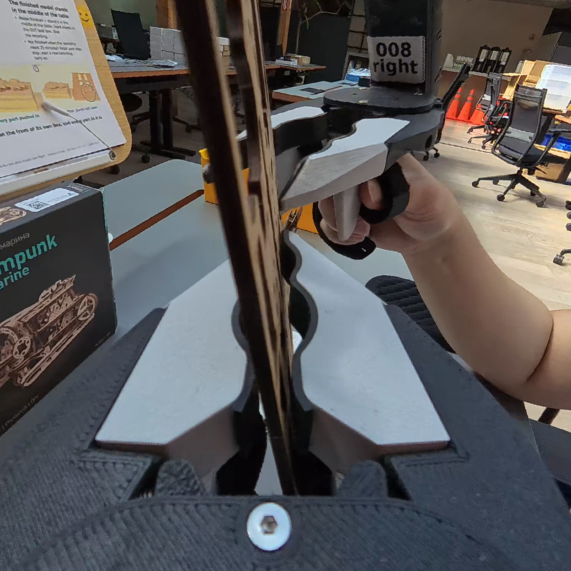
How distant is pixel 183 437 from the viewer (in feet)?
0.218

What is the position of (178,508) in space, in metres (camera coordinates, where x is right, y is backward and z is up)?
(-0.015, -0.053, -0.031)

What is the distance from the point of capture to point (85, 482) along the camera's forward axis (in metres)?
0.060

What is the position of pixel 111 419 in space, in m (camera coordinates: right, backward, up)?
(-0.033, -0.069, -0.025)

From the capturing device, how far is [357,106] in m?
0.226

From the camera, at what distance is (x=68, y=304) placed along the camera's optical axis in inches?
12.91

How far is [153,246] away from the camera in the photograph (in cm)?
58.3

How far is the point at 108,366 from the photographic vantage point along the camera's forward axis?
8.0cm

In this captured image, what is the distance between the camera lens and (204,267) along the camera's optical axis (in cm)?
55.4

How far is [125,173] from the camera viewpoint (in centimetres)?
295.1

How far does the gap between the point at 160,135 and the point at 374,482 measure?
3.997 meters

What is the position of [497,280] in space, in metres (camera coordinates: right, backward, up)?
(0.191, -0.336, 0.006)

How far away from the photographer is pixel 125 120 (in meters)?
0.533
